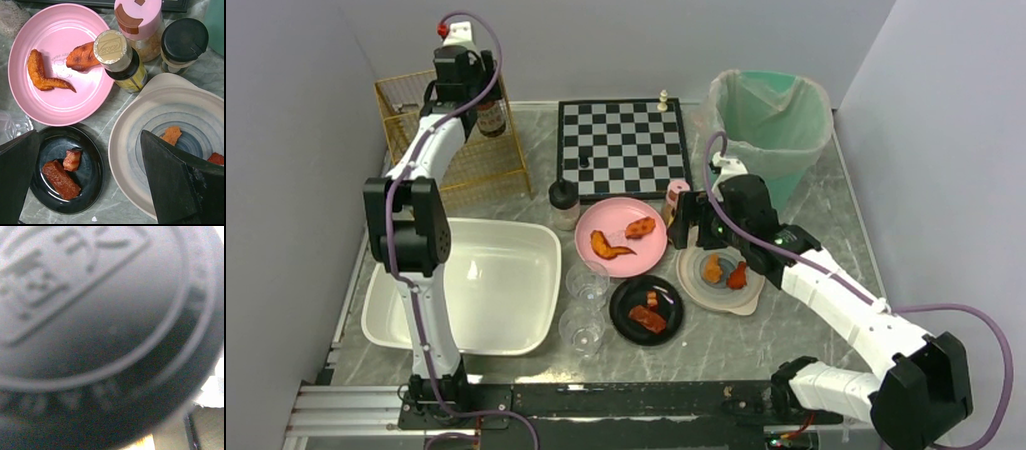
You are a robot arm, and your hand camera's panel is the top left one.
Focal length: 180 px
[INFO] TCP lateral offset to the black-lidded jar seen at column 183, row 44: 0.086 meters to the right
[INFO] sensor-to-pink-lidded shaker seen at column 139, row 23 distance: 0.180 meters
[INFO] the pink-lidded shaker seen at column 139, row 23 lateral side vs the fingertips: Right
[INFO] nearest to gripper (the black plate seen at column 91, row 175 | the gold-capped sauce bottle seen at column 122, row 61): The gold-capped sauce bottle
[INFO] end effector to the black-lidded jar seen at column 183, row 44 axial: 0.075 meters
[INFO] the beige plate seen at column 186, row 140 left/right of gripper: Right
